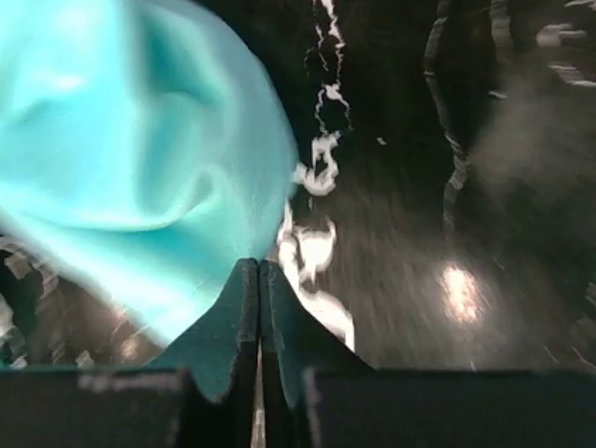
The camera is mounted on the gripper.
As for the spot at [494, 360] and the spot at [121, 250], the farther away is the spot at [494, 360].
A string stretched from the spot at [593, 132] to the spot at [121, 250] would measure 15 cm.
Relative to the camera, the spot at [91, 75] sits at a depth of 15 cm.
The picture puts the spot at [24, 53] at a depth of 14 cm.
From where the picture was taken, the spot at [593, 132] is about 18 cm away.
Measured from the camera, the spot at [548, 26] is 17 cm away.
The camera is separated from the spot at [239, 125] by 18 cm.
